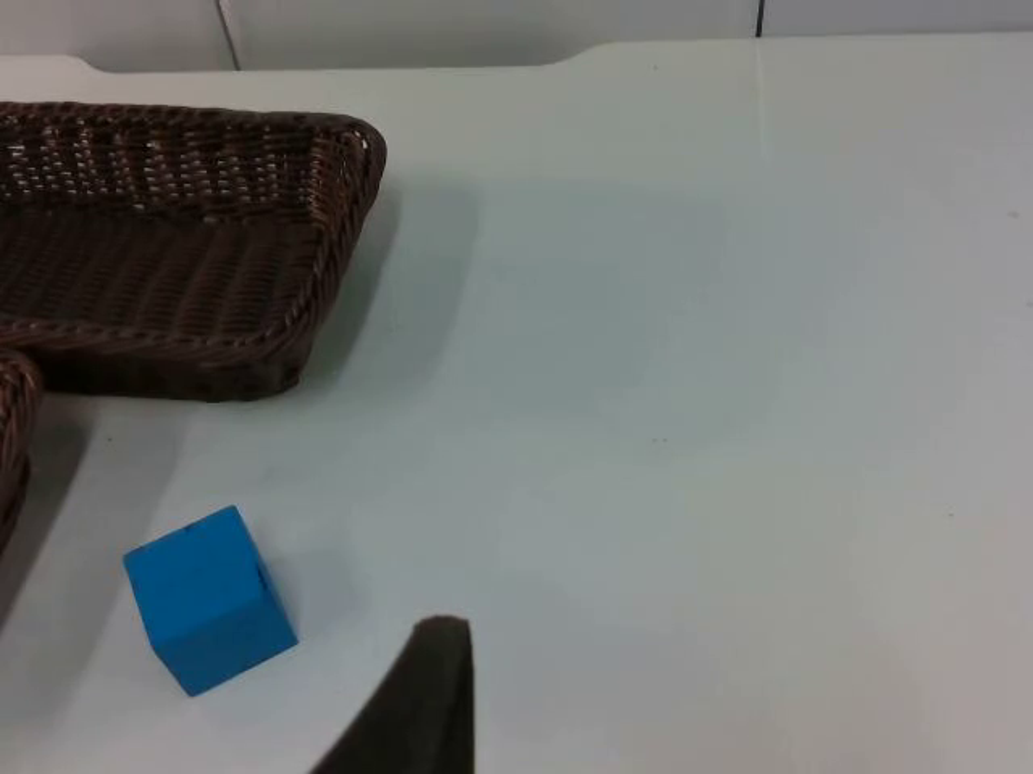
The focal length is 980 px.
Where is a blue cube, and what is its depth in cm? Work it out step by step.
Location: (213, 616)
Endpoints: (175, 532), (238, 672)
Apparent size = sqrt((238 - 175)^2 + (672 - 532)^2) = 154 px
Physical size ≈ 6.5 cm
Depth = focal length * physical size / apparent size = 980 * 6.5 / 154 = 41.4 cm
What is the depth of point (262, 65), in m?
0.763
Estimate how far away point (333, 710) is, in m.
0.410
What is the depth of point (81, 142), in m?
0.597
